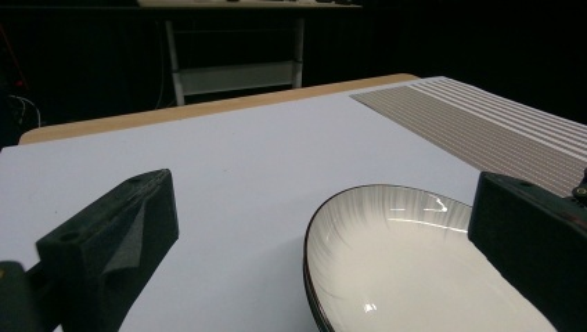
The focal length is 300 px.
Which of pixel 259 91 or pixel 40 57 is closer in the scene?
pixel 40 57

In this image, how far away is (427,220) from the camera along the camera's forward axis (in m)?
0.261

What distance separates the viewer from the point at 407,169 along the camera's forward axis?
0.365 metres

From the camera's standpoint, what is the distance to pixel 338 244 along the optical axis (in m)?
0.222

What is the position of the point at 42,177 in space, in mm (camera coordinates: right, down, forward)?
(-268, 12, 317)

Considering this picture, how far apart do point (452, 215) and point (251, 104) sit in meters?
0.377

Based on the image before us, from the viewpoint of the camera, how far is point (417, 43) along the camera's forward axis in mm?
1214

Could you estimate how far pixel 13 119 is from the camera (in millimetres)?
1322

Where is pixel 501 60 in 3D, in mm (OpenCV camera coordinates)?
(598, -306, 856)

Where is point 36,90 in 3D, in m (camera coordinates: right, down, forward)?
(-1.247, -0.369, 1.446)

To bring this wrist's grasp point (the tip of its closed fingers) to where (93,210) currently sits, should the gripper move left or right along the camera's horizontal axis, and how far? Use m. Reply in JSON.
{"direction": "left", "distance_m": 0.052}

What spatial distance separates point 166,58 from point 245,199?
1.503 m

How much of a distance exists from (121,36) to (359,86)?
1.282 m

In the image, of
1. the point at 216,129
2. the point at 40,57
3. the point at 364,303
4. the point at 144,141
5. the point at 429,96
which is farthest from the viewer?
the point at 40,57

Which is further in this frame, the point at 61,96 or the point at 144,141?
the point at 61,96

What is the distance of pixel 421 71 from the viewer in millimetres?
1199

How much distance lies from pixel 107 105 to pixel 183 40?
50.1cm

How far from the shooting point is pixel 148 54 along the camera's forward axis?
1526 mm

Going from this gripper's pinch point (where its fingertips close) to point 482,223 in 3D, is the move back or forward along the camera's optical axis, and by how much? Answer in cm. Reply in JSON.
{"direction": "back", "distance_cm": 2.6}

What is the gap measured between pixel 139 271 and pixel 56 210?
0.913ft

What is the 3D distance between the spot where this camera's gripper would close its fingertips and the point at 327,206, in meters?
0.116

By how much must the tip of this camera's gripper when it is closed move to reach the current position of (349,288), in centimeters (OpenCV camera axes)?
(2.9, 7.8, 9.6)

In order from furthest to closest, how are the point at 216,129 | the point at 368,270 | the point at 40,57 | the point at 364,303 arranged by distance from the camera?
the point at 40,57
the point at 216,129
the point at 368,270
the point at 364,303

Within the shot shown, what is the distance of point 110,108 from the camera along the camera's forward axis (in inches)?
59.03

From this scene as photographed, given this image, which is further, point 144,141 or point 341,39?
point 341,39

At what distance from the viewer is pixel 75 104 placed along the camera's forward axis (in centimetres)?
148.2

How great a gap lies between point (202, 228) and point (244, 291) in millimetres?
75
